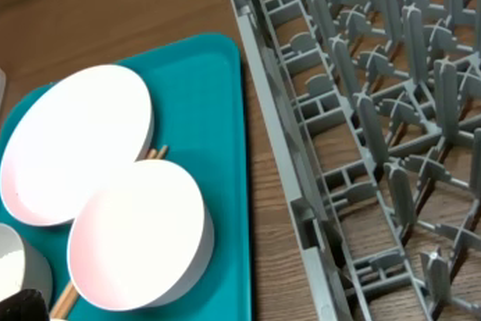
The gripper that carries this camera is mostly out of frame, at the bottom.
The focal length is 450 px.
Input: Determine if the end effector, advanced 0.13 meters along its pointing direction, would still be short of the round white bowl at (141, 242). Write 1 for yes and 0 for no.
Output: 1
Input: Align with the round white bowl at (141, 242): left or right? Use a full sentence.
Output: Compared with the jaws, the round white bowl at (141, 242) is off to the left.
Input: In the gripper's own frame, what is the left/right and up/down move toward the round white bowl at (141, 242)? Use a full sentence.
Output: Aligning the claw with the round white bowl at (141, 242) in the gripper's frame takes 0.103 meters left and 0.158 meters down.
